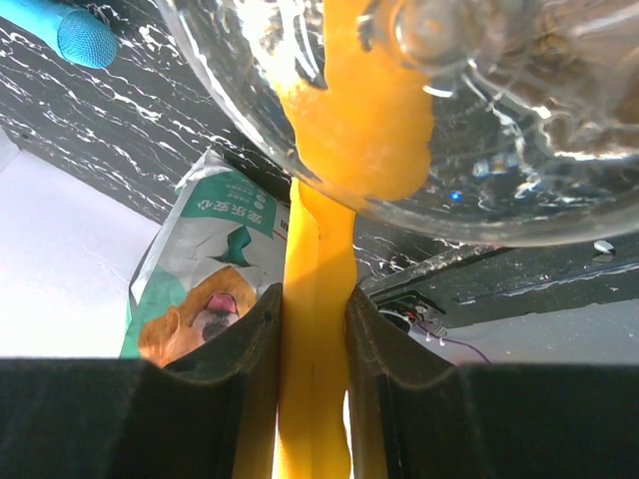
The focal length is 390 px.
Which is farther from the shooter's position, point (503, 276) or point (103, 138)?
point (103, 138)

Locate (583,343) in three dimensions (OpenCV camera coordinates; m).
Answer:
(0.352, 0.134, 0.517)

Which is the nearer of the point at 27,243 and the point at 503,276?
the point at 503,276

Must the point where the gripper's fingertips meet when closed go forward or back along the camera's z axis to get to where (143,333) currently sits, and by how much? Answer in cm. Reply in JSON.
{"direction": "forward", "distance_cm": 18.3}

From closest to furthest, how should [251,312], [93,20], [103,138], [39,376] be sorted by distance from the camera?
[39,376]
[251,312]
[93,20]
[103,138]

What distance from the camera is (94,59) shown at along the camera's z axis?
1.193ft

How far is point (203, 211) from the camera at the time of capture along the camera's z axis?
0.421m

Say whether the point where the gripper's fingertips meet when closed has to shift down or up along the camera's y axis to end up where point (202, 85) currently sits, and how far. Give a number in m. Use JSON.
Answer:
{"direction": "up", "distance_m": 0.179}

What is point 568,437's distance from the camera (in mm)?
30

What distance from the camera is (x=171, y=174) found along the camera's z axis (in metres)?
0.599

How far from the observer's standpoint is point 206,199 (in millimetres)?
433

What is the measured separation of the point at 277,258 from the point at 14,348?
640 mm

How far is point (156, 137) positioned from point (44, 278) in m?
0.469

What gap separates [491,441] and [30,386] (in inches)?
1.52

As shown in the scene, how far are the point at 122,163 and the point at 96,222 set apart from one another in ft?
0.860

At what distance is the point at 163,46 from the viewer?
0.366m

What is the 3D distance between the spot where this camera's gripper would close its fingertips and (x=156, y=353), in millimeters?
227

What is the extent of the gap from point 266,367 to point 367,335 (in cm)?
2.5

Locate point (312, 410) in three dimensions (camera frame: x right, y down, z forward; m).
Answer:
(-0.002, 0.049, 0.115)

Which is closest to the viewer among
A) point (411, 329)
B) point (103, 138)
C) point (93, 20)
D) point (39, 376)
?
point (39, 376)

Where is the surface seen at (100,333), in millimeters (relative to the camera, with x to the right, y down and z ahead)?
(-444, 183, 785)

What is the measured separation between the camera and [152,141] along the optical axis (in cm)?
53.3

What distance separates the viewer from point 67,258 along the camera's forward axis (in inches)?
31.47

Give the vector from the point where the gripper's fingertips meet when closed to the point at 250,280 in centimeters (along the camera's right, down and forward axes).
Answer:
(-6.6, 1.6, 22.8)

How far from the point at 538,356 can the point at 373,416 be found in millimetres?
652

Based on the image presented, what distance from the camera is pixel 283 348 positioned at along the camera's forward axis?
120 mm
